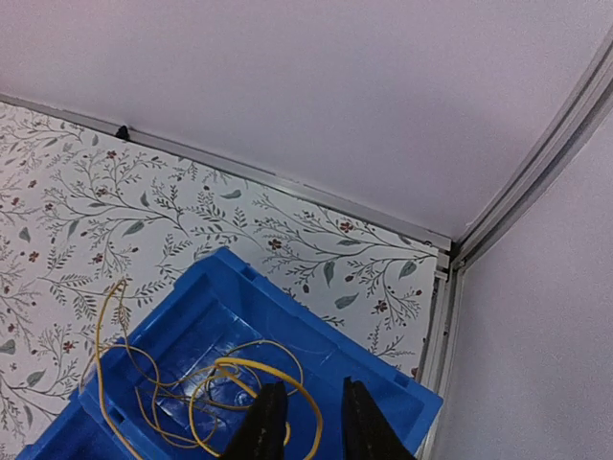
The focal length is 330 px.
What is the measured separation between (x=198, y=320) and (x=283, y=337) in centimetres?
10.2

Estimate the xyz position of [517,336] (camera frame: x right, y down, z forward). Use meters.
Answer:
(0.199, 0.103, 0.254)

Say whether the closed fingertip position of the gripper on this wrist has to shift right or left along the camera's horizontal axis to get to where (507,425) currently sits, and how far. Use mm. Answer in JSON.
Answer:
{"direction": "right", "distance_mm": 169}

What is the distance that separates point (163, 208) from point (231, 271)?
0.206 meters

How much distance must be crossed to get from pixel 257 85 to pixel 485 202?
0.310 meters

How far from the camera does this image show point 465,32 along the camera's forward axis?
0.227m

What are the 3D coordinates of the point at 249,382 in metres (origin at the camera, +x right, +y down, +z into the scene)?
(-0.056, 0.150, 0.288)

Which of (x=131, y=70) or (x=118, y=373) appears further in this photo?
(x=131, y=70)

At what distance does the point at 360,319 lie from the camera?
13.60 inches

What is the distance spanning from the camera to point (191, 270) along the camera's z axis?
0.293 metres

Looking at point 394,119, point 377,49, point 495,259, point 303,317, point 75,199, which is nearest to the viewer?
point 303,317

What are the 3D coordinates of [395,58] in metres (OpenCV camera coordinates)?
(0.083, -0.160, 0.274)

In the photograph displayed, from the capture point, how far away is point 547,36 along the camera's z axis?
19.6 centimetres

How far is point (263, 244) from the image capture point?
0.384m

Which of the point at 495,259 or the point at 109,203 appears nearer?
the point at 495,259

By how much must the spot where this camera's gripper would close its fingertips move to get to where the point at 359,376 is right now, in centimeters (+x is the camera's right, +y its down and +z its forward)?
(3.8, 6.1, 13.7)

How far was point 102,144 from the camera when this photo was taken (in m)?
0.452

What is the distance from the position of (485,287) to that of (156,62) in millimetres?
507

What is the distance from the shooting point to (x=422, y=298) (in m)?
0.368

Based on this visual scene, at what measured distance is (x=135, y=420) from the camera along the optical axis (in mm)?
173

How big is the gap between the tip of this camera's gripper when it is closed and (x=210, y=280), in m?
0.228

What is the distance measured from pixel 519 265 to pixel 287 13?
349 mm

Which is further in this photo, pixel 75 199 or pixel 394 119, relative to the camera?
pixel 75 199

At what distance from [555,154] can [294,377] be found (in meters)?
0.342

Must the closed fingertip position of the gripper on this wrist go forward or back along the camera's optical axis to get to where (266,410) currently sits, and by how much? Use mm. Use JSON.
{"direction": "back", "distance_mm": 21}

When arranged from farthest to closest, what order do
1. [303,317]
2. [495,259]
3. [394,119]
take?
[495,259], [394,119], [303,317]

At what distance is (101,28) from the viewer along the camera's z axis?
32.8cm
